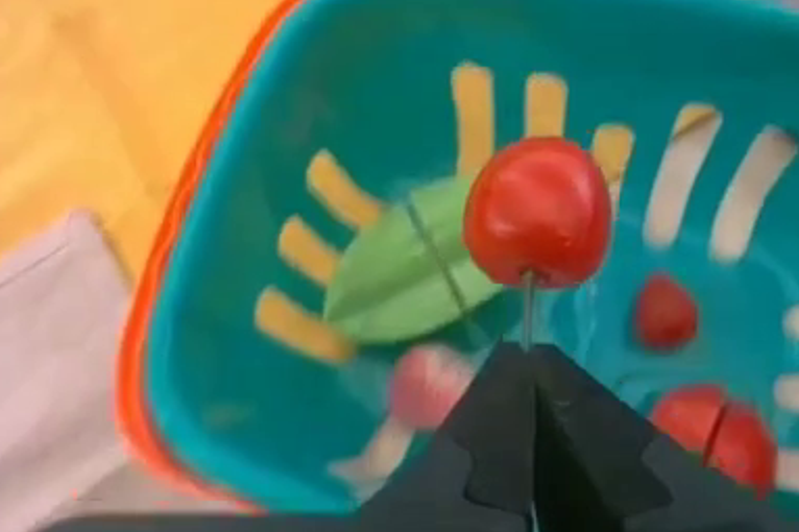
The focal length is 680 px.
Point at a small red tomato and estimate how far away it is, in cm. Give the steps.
Position in the image: (666, 307)
Endpoints: (665, 276), (665, 351)
Span in pixels = 351 - 276 = 75 px
Physical span ≈ 2.7 cm
Distance = focal length * physical span / span in pixels = 680 * 2.7 / 75 = 24.5 cm
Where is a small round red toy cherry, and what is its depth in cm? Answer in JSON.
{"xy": [712, 424], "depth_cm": 20.6}
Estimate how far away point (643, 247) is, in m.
0.267
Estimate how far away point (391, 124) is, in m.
0.255
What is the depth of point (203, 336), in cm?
19.4
